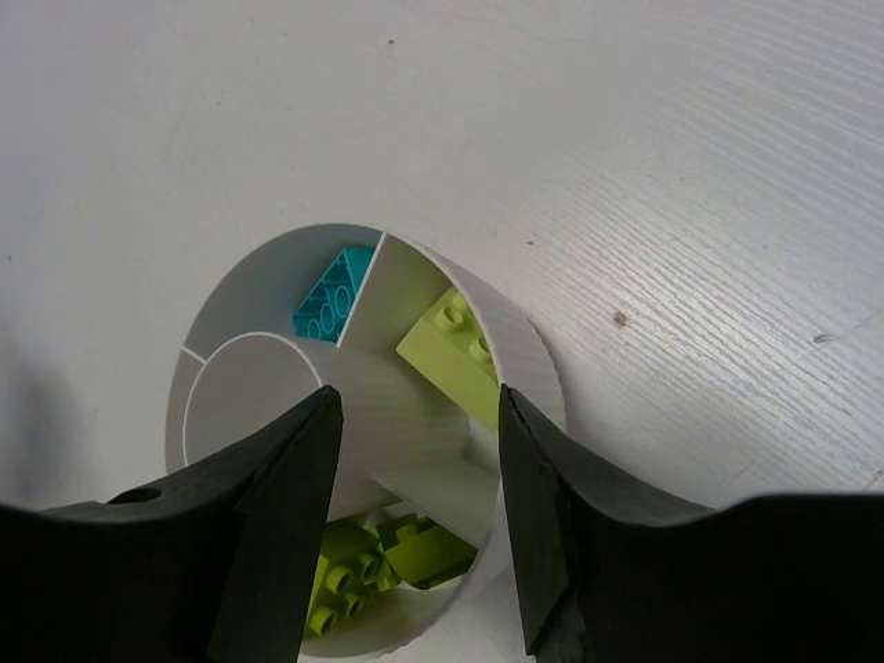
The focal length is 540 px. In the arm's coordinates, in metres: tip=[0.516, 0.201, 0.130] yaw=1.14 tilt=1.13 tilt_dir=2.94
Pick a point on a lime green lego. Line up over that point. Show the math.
Lime green lego: pixel (446, 346)
Where the gripper would land: (482, 408)
Error right in the picture ≈ -0.011 m
Error up in the picture ≈ 0.021 m
Picture right, in the arm's axes = (cos(yaw), sin(yaw)) = (cos(1.14), sin(1.14)) = (0.418, 0.909)
Picture up, in the arm's axes = (-sin(yaw), cos(yaw)) = (-0.909, 0.418)
Move = error right · picture right + error up · picture up = -0.011 · (0.418, 0.909) + 0.021 · (-0.909, 0.418) = (-0.024, -0.001) m
Target = tip + move = (0.516, 0.201) + (-0.024, -0.001) = (0.492, 0.200) m
Distance to move = √((-0.024)² + (-0.001)²) = 0.024 m
Lined up before the move (within 0.02 m)? 0.024 ≥ 0.02, so no
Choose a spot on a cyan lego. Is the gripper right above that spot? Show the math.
Cyan lego: pixel (321, 316)
Where the gripper would land: (482, 408)
Error right in the picture ≈ -0.076 m
Error up in the picture ≈ 0.041 m
Picture right, in the arm's axes = (cos(yaw), sin(yaw)) = (cos(1.14), sin(1.14)) = (0.418, 0.909)
Picture up, in the arm's axes = (-sin(yaw), cos(yaw)) = (-0.909, 0.418)
Move = error right · picture right + error up · picture up = -0.076 · (0.418, 0.909) + 0.041 · (-0.909, 0.418) = (-0.069, -0.052) m
Target = tip + move = (0.516, 0.201) + (-0.069, -0.052) = (0.447, 0.149) m
Distance to move = √((-0.069)² + (-0.052)²) = 0.086 m
Lined up (within 0.02 m)? 0.086 ≥ 0.02, so no
